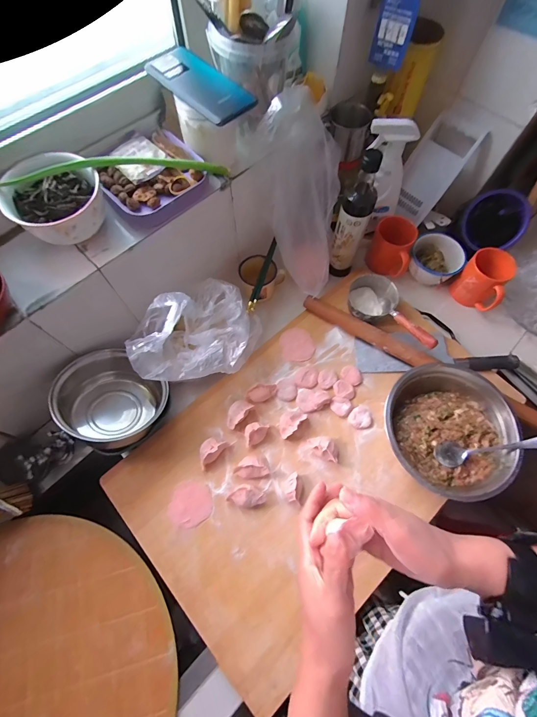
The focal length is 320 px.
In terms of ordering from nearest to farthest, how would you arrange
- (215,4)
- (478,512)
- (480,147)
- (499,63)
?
1. (215,4)
2. (499,63)
3. (480,147)
4. (478,512)

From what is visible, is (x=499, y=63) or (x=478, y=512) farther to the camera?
(x=478, y=512)

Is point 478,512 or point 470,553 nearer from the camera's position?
point 470,553

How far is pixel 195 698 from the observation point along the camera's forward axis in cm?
46.5

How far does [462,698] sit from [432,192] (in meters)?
0.801

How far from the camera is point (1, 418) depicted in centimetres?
49.6

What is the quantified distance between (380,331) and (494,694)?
48.3 cm

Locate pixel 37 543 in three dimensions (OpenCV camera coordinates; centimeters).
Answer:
(-36.6, 29.3, 51.0)

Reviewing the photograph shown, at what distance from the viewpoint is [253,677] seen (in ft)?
1.448

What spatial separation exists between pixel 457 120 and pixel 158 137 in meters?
0.575

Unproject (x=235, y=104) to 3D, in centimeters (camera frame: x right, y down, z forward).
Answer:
(-4.5, -34.8, 44.1)

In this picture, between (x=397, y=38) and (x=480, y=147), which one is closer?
(x=397, y=38)

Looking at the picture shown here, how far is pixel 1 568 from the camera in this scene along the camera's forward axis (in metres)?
0.496

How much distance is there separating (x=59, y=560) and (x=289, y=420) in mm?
420

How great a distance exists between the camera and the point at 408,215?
2.411 ft

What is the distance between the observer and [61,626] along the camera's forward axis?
0.473m

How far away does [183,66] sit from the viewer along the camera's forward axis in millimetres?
458

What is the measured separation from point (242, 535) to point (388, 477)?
260 mm

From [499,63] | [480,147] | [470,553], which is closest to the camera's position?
[470,553]

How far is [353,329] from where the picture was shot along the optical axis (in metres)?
0.631

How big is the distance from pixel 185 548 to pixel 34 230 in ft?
1.645

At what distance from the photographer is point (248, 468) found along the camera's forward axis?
0.522m

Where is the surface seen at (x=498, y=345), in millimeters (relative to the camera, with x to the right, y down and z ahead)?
(507, -29, 709)
